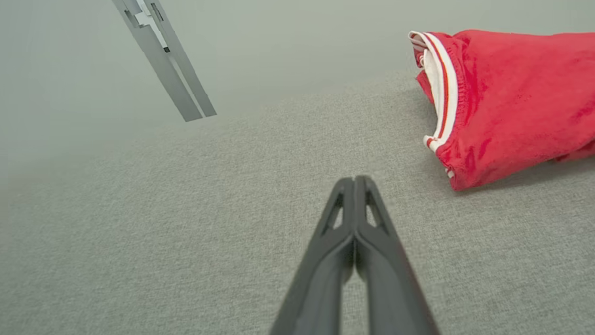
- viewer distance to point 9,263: 32.1 cm
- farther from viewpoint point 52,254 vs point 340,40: point 340,40
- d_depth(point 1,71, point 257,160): 42.3 cm
